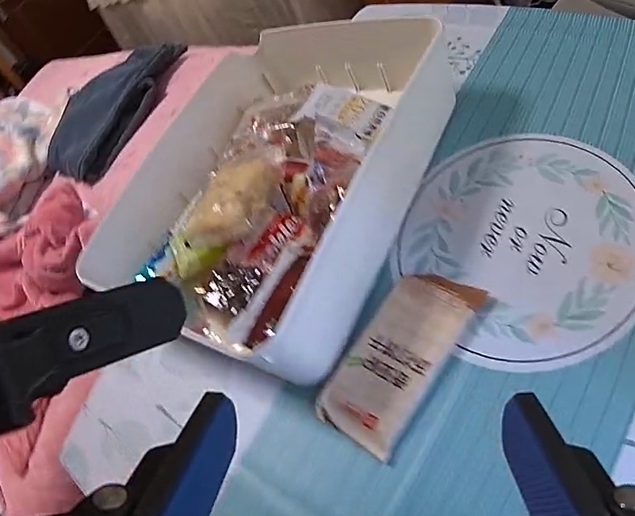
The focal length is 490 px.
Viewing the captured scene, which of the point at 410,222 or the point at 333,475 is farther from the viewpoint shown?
the point at 410,222

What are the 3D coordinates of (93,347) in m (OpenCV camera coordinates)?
(-0.055, 0.021, 0.109)

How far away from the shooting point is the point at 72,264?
2.445 ft

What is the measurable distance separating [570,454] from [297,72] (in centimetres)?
50.7

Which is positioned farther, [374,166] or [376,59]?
[376,59]

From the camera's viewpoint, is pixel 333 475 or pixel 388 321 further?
pixel 388 321

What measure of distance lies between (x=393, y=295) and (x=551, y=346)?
0.377 ft

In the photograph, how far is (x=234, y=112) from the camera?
0.52 m

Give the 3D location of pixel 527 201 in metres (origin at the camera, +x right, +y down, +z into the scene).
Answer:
(0.159, -0.044, 0.344)

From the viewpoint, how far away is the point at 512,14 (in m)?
0.47

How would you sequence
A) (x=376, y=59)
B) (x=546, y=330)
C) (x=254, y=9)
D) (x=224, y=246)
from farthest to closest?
(x=254, y=9) → (x=376, y=59) → (x=224, y=246) → (x=546, y=330)

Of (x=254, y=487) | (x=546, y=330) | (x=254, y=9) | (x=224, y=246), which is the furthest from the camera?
(x=254, y=9)

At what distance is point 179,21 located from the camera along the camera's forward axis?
5.957 ft

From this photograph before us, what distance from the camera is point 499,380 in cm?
28.6

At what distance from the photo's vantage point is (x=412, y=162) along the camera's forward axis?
14.55 inches

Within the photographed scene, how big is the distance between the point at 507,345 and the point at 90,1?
2.69 m

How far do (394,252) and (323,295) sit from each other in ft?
0.32

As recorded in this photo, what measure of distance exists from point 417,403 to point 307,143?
0.756ft

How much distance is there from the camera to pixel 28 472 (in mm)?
621

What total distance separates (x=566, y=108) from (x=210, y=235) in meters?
0.32

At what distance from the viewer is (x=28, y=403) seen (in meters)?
0.08

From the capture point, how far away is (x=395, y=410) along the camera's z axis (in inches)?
11.65

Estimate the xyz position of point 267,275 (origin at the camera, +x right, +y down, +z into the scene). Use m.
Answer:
(-0.035, 0.012, 0.335)
